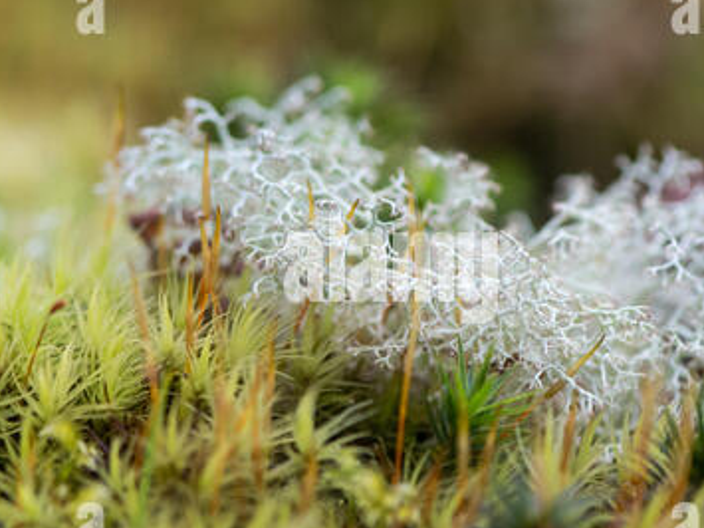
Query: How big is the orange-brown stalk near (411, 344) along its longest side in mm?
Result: Roughly 28 mm
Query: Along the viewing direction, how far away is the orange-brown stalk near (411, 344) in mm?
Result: Roughly 107 mm
